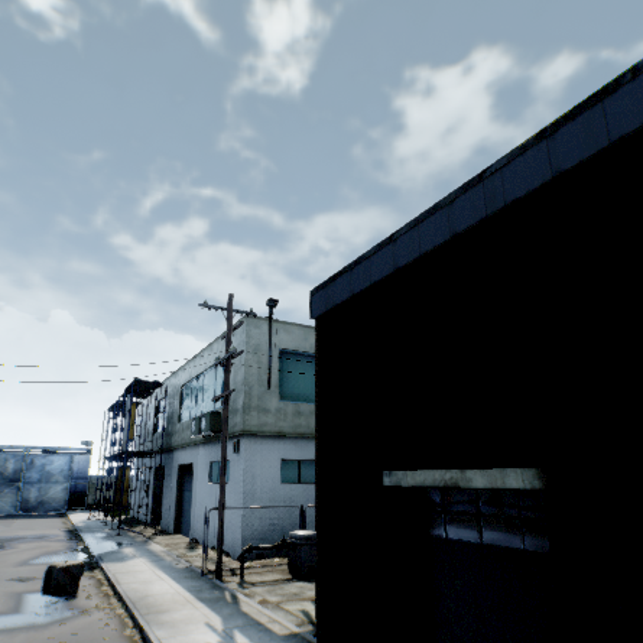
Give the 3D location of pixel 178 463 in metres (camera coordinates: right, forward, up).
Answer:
(-8.65, 26.69, -8.62)

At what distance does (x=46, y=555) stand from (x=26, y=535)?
901cm

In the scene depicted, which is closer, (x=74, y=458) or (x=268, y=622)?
(x=268, y=622)

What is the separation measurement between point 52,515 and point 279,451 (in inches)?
1327

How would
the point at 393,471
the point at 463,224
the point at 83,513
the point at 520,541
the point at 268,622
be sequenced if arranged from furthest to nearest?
the point at 83,513 → the point at 268,622 → the point at 393,471 → the point at 520,541 → the point at 463,224

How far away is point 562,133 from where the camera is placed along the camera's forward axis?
400cm

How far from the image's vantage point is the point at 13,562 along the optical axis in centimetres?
1739

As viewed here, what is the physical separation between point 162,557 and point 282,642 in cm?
1151

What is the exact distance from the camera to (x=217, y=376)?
2272cm

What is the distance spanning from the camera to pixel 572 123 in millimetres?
3940

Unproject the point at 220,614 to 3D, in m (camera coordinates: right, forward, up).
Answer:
(-2.44, 10.38, -7.05)

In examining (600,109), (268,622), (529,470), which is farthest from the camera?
(268,622)

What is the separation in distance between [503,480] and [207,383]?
811 inches

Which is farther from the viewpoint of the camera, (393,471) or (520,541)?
(393,471)

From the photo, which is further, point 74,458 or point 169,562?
point 74,458

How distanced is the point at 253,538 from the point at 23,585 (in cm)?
782

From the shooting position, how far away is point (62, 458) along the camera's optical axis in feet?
144

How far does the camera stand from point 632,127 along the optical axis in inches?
139

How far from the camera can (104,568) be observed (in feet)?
50.9

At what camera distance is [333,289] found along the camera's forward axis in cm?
677

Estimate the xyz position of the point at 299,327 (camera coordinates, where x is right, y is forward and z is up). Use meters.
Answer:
(-1.07, 21.22, -0.39)

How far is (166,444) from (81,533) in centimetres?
697

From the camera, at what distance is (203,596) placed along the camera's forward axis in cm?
1205
